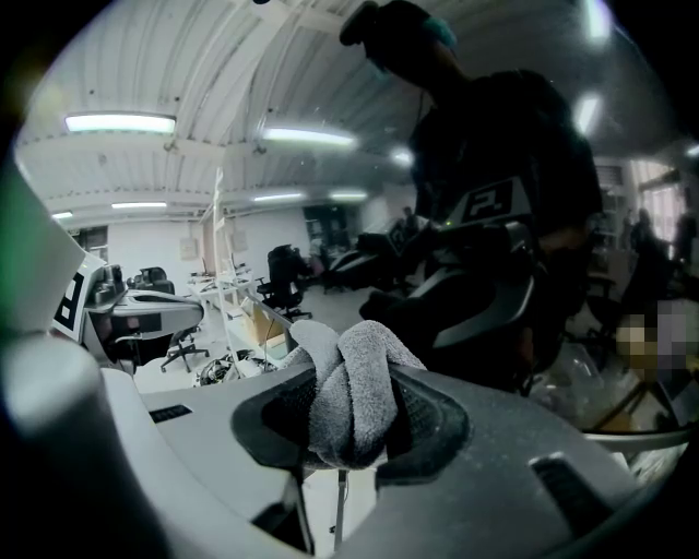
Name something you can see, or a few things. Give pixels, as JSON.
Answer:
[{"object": "bunched grey cloth", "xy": [350, 393]}]

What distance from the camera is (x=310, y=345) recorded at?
3.49 inches
